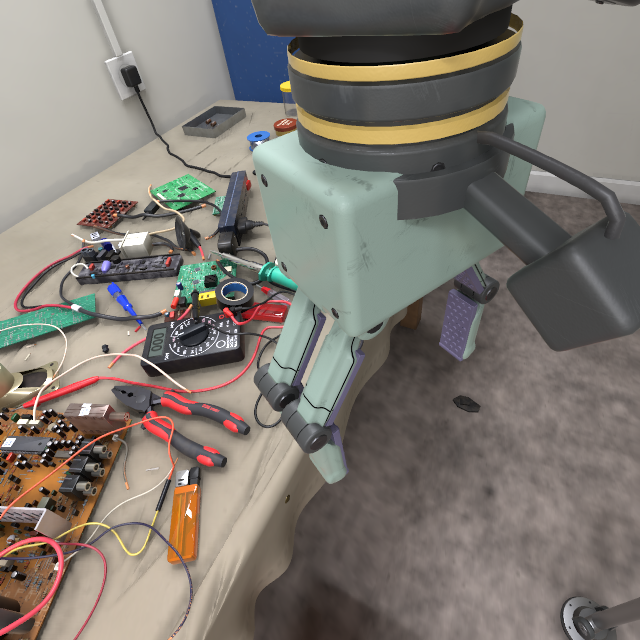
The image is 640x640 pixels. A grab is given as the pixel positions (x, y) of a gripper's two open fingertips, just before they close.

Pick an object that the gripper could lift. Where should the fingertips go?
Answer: [[146, 454], [209, 393]]

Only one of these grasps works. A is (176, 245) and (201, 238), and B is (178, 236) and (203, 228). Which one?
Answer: A

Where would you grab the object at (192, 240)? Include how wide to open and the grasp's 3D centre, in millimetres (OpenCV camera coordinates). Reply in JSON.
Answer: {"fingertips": [[172, 245], [206, 236]], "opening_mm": 56, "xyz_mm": [-215, -131, 659]}

